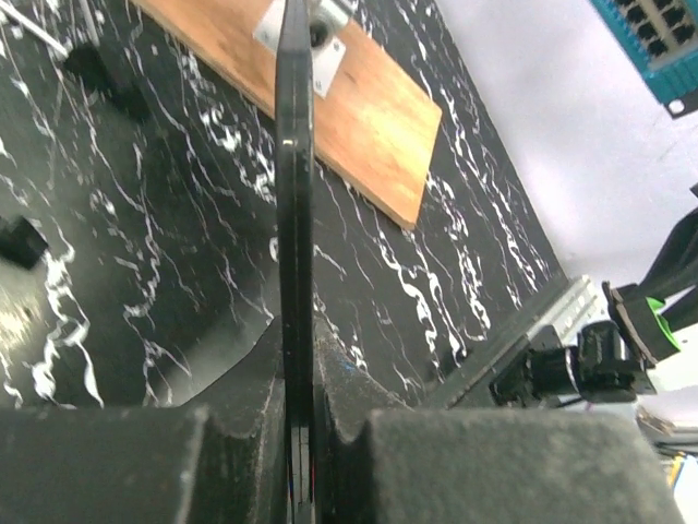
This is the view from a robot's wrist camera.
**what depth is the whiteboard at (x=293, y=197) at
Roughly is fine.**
About 0.07 meters.

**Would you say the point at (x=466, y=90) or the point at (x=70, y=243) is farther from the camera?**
The point at (x=466, y=90).

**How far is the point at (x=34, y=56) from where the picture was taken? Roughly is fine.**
About 0.33 meters.

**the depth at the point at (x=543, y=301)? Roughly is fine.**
About 0.75 meters.

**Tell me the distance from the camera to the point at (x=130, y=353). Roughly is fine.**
About 0.32 meters.

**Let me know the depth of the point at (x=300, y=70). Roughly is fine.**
About 0.07 meters.

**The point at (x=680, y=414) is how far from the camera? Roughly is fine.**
About 0.82 meters.

